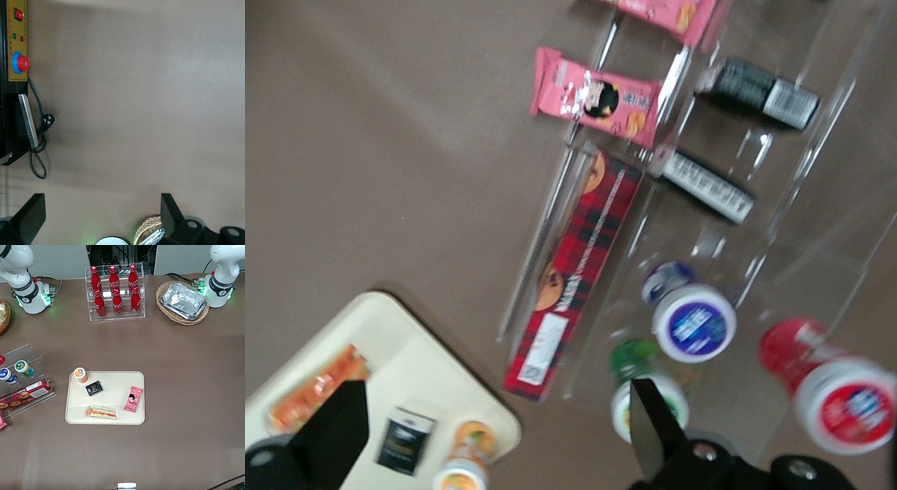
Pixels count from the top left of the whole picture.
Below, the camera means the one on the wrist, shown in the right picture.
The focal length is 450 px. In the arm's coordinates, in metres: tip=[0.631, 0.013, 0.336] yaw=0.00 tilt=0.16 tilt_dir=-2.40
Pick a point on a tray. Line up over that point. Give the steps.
Tray: pixel (368, 333)
Spot straight below the gripper: (559, 204)
Gap right in the picture ≈ -0.235 m
Gap up in the picture ≈ -0.157 m
Picture right, in the arm's axes = (cos(yaw), sin(yaw)) = (cos(0.00), sin(0.00)) = (1.000, 0.000)
Picture up, in the arm's axes = (-sin(yaw), cos(yaw)) = (0.000, 1.000)
Move = gap right × picture right + gap up × picture up = -0.235 × (1.000, 0.000) + (-0.157) × (0.000, 1.000) = (-0.235, -0.157) m
Target = tip + move = (0.631, 0.013) + (-0.235, -0.157) = (0.396, -0.144) m
Distance to move = √((-0.235)² + (-0.157)²) = 0.283 m
Lined up before moving (within 0.02 m)? 0.283 ≥ 0.02, so no
